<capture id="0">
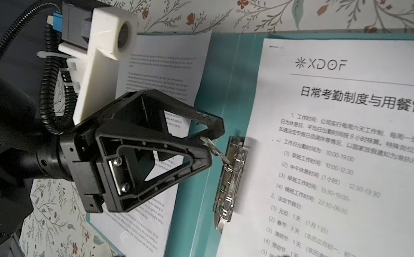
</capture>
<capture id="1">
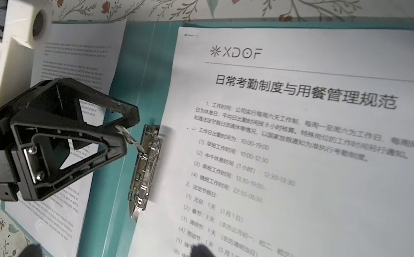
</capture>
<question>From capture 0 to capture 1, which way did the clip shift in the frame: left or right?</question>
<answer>left</answer>
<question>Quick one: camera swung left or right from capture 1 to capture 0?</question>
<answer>left</answer>
